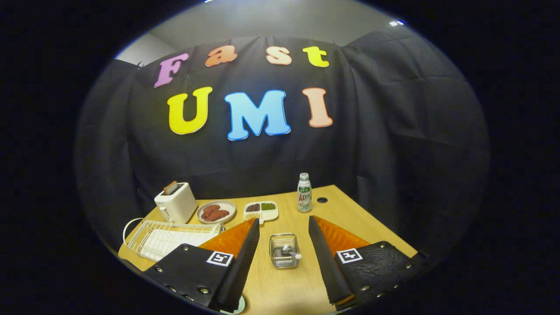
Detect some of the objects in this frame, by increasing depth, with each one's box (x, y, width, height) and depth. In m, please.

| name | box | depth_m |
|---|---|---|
| white toaster | [154, 182, 43, 42] | 0.470 |
| bread slice | [163, 181, 15, 14] | 0.486 |
| white plastic bottle | [297, 173, 15, 40] | 0.569 |
| reddish brown sausage | [206, 210, 23, 12] | 0.570 |
| white divided tray | [243, 201, 36, 23] | 0.583 |
| yellow letter U | [168, 87, 44, 48] | 0.645 |
| white plate | [196, 200, 40, 24] | 0.664 |
| blue letter M | [224, 90, 67, 51] | 0.744 |
| pink letter I | [302, 88, 31, 40] | 0.817 |

